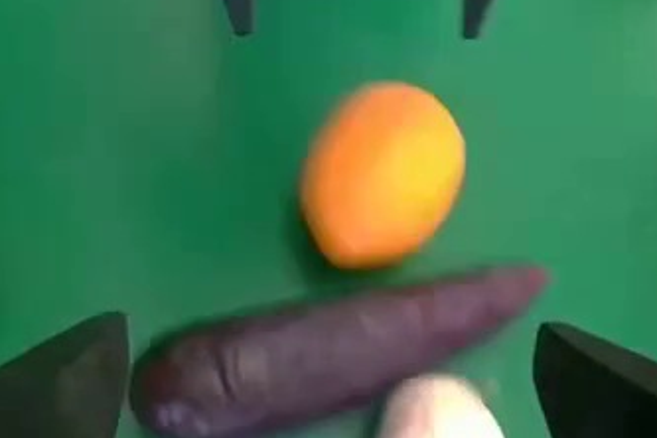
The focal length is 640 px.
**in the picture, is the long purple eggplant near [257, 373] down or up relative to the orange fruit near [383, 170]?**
down

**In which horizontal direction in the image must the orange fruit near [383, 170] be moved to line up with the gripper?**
left

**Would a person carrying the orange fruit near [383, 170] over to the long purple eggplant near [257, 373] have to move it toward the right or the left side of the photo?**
left

